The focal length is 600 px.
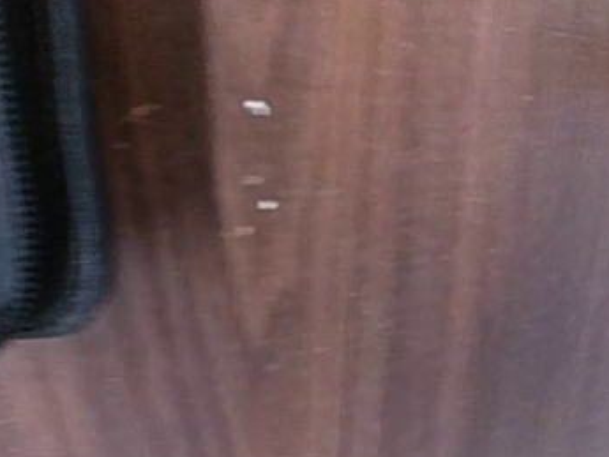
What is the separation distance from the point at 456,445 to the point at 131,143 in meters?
0.12

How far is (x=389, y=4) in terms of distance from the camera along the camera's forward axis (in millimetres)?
124

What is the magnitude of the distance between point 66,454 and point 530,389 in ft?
0.44

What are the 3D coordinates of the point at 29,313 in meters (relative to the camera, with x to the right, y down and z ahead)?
(-0.047, 0.013, 0.094)

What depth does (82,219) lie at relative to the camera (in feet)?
0.30

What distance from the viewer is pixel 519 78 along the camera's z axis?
0.440 ft

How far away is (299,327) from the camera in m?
0.14

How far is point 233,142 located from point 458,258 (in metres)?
0.06

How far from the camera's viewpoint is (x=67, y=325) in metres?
0.10

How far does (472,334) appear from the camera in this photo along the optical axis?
6.07 inches

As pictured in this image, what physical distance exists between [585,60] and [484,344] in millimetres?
81

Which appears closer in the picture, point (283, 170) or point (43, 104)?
point (43, 104)

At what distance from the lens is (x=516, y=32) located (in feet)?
0.43

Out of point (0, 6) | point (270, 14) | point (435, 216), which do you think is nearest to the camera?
point (0, 6)

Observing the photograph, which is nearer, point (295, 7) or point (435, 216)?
point (295, 7)

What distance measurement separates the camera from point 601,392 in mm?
172

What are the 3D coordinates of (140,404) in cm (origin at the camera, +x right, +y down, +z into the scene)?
(-4.2, 4.3, 14.3)

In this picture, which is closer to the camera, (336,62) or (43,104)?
(43,104)

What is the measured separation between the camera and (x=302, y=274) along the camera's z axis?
140 mm

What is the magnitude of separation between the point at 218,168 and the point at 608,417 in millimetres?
150

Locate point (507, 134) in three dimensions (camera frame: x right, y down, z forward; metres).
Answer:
(0.048, -0.023, 0.138)

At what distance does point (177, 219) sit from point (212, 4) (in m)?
0.05

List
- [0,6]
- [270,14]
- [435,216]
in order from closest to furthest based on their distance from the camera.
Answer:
1. [0,6]
2. [270,14]
3. [435,216]
